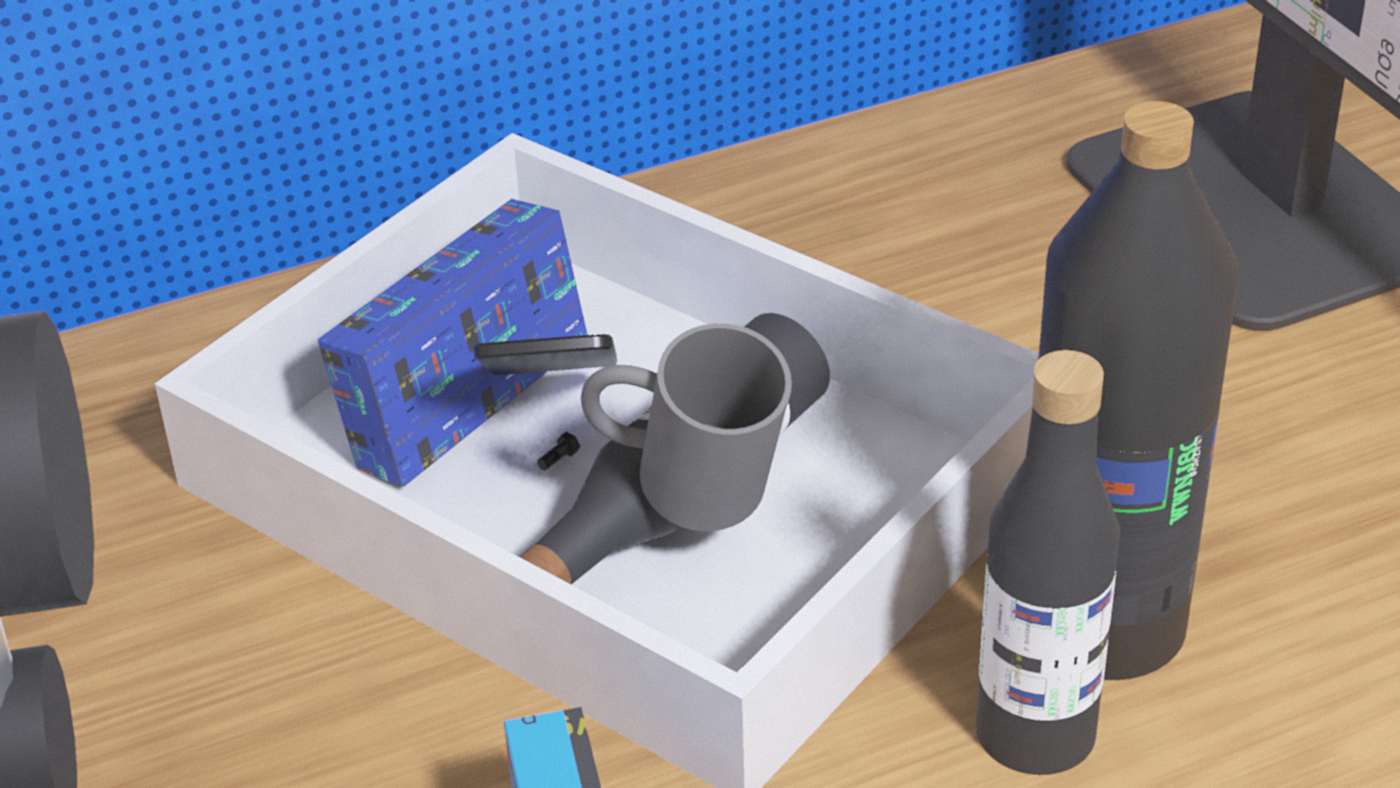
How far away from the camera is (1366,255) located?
145.4 centimetres

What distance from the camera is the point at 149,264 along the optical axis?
5.161 ft

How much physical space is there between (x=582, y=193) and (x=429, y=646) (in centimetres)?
33.5

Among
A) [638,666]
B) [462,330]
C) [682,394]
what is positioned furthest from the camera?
[462,330]

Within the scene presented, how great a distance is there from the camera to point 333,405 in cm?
138.3

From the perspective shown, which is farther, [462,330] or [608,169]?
[608,169]

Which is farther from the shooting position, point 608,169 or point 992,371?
point 608,169

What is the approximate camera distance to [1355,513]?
1.291 m

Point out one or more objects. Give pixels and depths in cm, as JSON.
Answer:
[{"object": "bottle", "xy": [1157, 363], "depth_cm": 106.7}]

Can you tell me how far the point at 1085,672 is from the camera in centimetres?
111.4

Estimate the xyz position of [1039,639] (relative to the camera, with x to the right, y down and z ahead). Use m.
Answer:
(0.158, 0.114, 1.094)

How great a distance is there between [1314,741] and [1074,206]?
18.28 inches

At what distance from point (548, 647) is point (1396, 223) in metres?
0.638

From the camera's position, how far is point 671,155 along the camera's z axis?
170.5 cm

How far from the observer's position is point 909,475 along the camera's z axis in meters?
1.321

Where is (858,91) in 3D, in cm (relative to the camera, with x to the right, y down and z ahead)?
(11.7, -22.4, 174.3)

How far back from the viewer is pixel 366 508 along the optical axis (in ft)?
3.999

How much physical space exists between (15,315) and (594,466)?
691 millimetres
